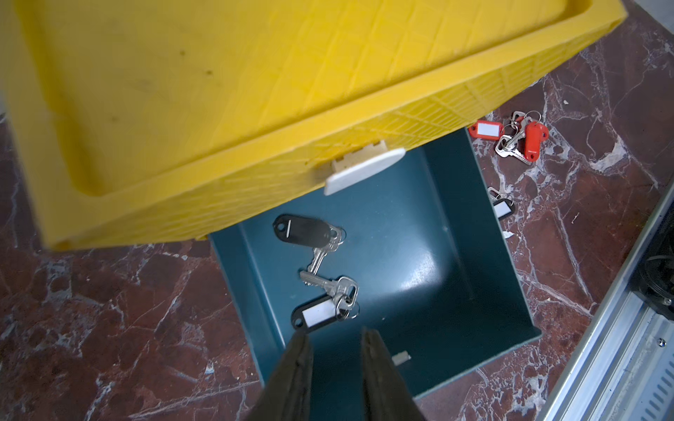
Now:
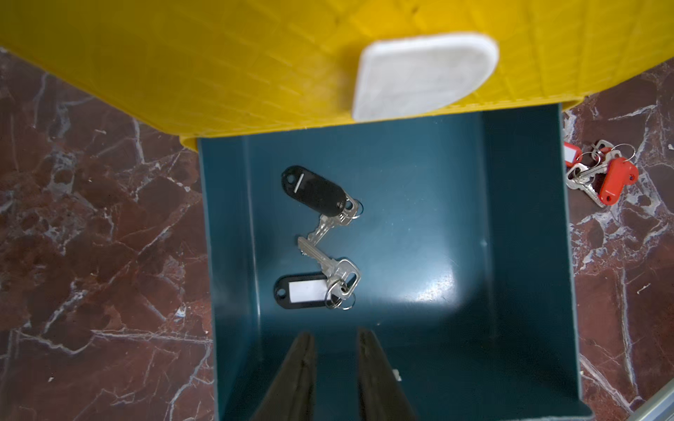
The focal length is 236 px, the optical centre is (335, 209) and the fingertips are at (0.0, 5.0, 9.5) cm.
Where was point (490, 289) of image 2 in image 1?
[459, 260]
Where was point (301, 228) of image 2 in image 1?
[300, 264]
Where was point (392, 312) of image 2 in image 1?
[391, 305]
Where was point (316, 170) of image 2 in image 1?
[298, 213]
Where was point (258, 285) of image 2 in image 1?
[277, 322]
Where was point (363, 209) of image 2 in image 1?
[346, 234]
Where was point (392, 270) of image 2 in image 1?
[382, 272]
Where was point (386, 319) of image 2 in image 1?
[388, 312]
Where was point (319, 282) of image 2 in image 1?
[327, 302]
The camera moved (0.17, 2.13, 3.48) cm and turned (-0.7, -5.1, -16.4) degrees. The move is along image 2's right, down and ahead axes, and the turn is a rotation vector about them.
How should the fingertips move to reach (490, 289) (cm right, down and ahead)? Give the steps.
Match in image 1: (459, 260)
Lens distortion: small
Corrected for the turn = (459, 260) rotated by (0.7, 5.1, 16.4) degrees = (466, 297)
Parallax in x = 466 - 490 = -24 px
Pixels from centre = 466 - 335 = 131 px
Depth = (focal length * move right - pixels from centre * move ahead) / parallax = (236 * 0.17 - 131 * 3.48) / (-24) = (40.12 - 455.88) / (-24) = -415.76 / (-24) = 17.3 cm
Right of the camera: about 11.4 cm
Down from the camera: about 5.5 cm
From the fingertips = (right, down, depth) - fingertips = (11.4, 5.5, 17.3) - (0.0, 5.0, 9.5) = (11.4, 0.5, 7.8) cm
If I closed now, would that point be between the fingertips? no
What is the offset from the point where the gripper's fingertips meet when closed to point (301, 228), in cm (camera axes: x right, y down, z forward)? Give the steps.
Match in image 1: (300, 264)
Lens distortion: small, but non-square pixels can throw off triangulation
Depth: about 17.6 cm
Right of the camera = (x - centre x) * depth / focal length = (301 - 335) * 17.6 / 236 = -2.5 cm
Down from the camera = (y - centre y) * depth / focal length = (228 - 209) * 17.6 / 236 = 1.4 cm
From the fingertips = (right, down, depth) - fingertips = (-2.5, 1.4, 17.6) - (0.0, 5.0, 9.5) = (-2.5, -3.6, 8.1) cm
If I closed now, would that point be between the fingertips? no
